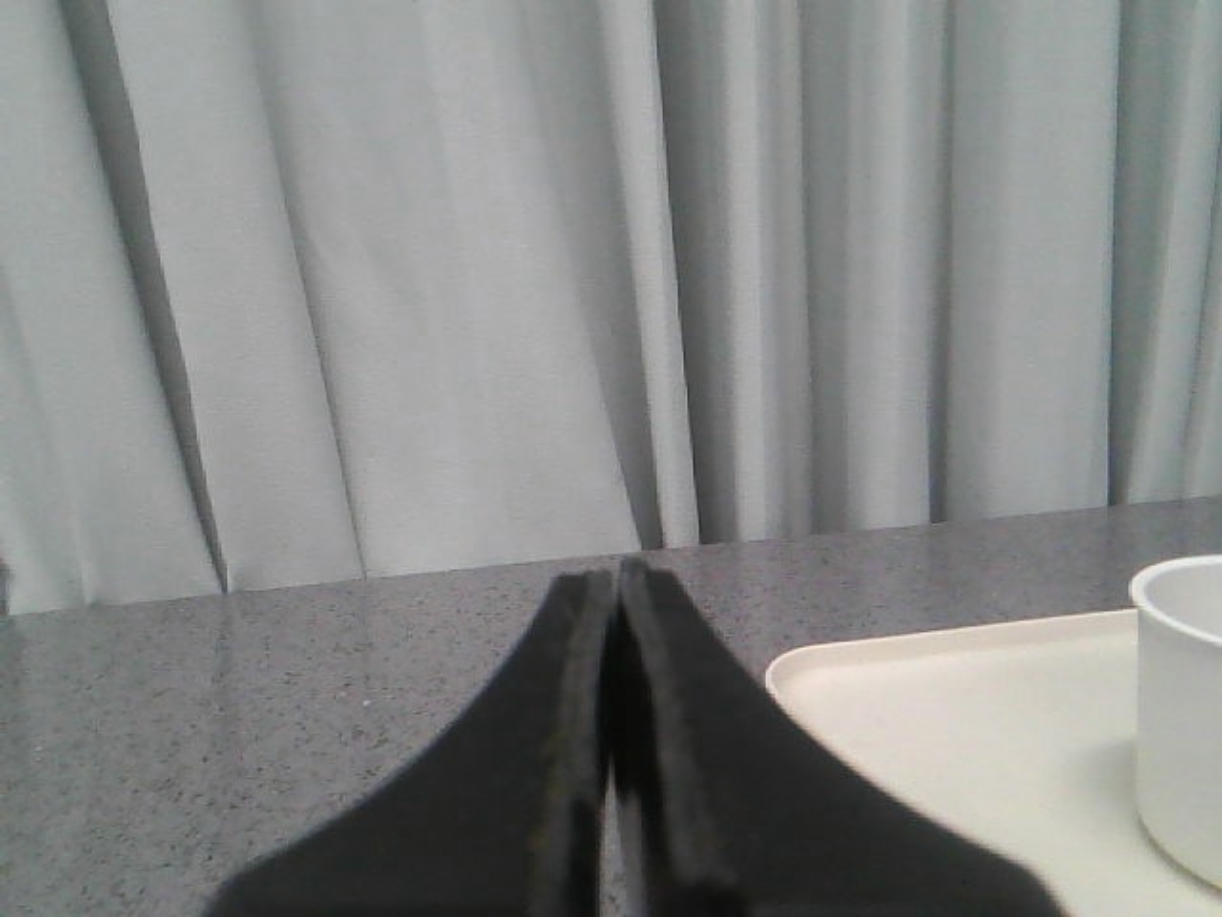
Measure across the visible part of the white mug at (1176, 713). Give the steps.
Real span ≈ 10.0 cm
Endpoints: (1176, 560), (1176, 860)
Apparent span = 860 - 560 = 300 px
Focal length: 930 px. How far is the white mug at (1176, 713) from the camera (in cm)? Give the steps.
Depth = focal length · real span / apparent span = 930 · 10.0 / 300 = 31.0 cm
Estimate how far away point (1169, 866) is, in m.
0.311
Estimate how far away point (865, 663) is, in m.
0.457
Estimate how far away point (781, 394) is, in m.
0.673
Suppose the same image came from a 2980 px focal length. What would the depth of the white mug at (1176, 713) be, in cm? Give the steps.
Depth = focal length · real span / apparent span = 2980 · 10.0 / 300 = 99.3 cm
